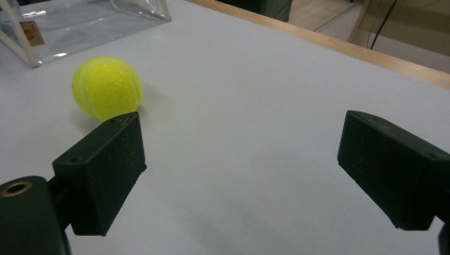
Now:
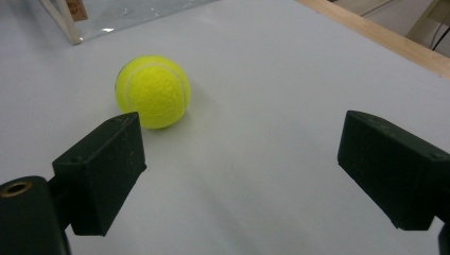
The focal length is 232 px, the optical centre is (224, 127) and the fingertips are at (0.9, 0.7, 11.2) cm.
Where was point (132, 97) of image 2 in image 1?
[87, 89]
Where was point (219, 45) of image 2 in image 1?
[170, 55]
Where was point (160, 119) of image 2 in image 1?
[116, 108]
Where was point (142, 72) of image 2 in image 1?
[95, 68]
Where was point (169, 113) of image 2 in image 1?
[123, 102]
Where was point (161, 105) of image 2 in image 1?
[115, 95]
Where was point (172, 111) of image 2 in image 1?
[126, 100]
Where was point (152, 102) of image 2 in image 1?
[106, 92]
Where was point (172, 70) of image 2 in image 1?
[122, 66]
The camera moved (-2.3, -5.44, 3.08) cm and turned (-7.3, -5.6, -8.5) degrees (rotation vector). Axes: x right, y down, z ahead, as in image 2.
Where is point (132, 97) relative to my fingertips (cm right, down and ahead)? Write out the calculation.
Match in image 1: (87, 89)
Lens distortion: small
With the camera's turn undone = (87, 89) rotated by (7.3, 5.6, 8.5) degrees = (121, 42)
Shift in y = 42 - 97 = -55 px
Pixels from centre = 42 - 127 = -85 px
Depth = (focal length × move down - pixels from centre × move ahead) / shift = (232 × (-5.44) - (-85) × 3.08) / (-55) = (-1262.08 - (-261.8)) / (-55) = -1000.28 / (-55) = 18.2 cm
Right of the camera = (x - centre x) × depth / focal length = (132 - 224) × 18.2 / 232 = -7.2 cm
Down from the camera = (y - centre y) × depth / focal length = (97 - 127) × 18.2 / 232 = -2.4 cm
Offset = (right, down, depth) - fingertips = (-7.2, -2.4, 18.2) - (0.9, 0.7, 11.2) = (-8.1, -3.1, 7.0) cm
Is that point where the fingertips would close? no
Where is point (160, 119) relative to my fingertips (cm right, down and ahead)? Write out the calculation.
Match in image 1: (116, 108)
Lens distortion: small
With the camera's turn undone = (116, 108) rotated by (7.3, 5.6, 8.5) degrees = (146, 65)
Shift in y = 65 - 119 = -54 px
Pixels from centre = 65 - 127 = -62 px
Depth = (focal length × move down - pixels from centre × move ahead) / shift = (232 × (-5.44) - (-62) × 3.08) / (-54) = (-1262.08 - (-190.96)) / (-54) = -1071.12 / (-54) = 19.8 cm
Right of the camera = (x - centre x) × depth / focal length = (160 - 224) × 19.8 / 232 = -5.5 cm
Down from the camera = (y - centre y) × depth / focal length = (119 - 127) × 19.8 / 232 = -0.7 cm
Offset = (right, down, depth) - fingertips = (-5.5, -0.7, 19.8) - (0.9, 0.7, 11.2) = (-6.4, -1.4, 8.6) cm
Is that point where the fingertips would close? no
